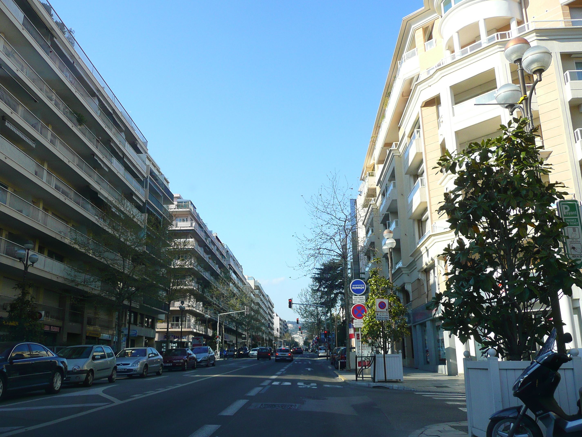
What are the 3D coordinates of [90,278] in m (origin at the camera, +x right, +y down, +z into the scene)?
(-13.63, 4.08, 33.29)

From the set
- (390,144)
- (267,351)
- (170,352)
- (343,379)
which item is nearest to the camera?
(343,379)

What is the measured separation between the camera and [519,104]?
8.65 m

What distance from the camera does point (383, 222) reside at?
45566 mm

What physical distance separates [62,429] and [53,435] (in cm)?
48

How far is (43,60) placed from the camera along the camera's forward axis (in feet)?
96.4

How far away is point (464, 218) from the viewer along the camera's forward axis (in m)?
7.39

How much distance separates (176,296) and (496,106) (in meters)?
33.0

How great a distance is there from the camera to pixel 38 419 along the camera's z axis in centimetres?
858

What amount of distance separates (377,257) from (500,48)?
16014 millimetres

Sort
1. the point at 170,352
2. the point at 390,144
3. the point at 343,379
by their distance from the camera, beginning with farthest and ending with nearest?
the point at 390,144
the point at 170,352
the point at 343,379

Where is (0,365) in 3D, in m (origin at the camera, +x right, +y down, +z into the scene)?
(-7.20, 3.65, 12.12)

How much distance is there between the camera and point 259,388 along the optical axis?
50.4 feet

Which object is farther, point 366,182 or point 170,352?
point 366,182

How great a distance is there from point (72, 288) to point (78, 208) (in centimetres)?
543

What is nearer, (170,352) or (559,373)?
(559,373)

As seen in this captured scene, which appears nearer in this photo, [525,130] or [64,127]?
[525,130]

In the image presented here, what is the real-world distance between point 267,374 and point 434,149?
54.1 ft

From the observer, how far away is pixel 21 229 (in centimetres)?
2881

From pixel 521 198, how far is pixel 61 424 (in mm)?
7899

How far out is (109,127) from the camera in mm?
40057

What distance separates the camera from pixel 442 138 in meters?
28.8

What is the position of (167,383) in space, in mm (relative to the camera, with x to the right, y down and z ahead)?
(-4280, 5714, 16985)
